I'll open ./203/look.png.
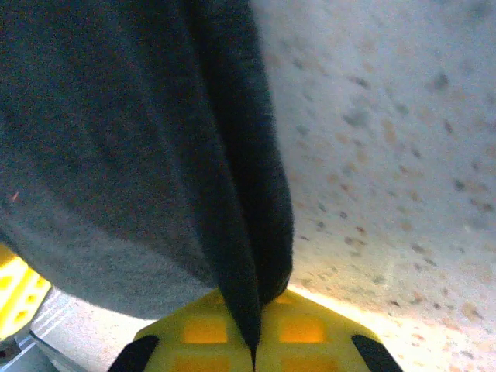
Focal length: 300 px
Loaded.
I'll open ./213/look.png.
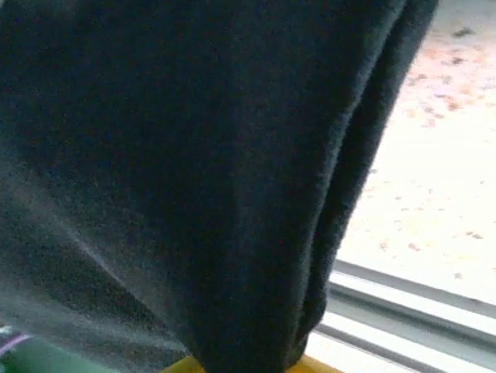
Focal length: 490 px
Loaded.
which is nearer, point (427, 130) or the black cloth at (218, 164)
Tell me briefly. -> the black cloth at (218, 164)
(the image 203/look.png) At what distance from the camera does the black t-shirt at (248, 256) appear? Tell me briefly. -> Estimated at 82 mm.
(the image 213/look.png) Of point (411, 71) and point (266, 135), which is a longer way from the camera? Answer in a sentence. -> My answer is point (411, 71).
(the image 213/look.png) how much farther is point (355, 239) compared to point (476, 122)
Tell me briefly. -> Looks like 55 mm.
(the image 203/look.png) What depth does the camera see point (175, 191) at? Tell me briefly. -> Somewhere near 88 mm.
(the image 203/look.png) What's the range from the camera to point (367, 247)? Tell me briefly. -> Roughly 74 mm from the viewpoint.
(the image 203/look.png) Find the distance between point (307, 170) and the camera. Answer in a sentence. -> The camera is 71 mm from point (307, 170).
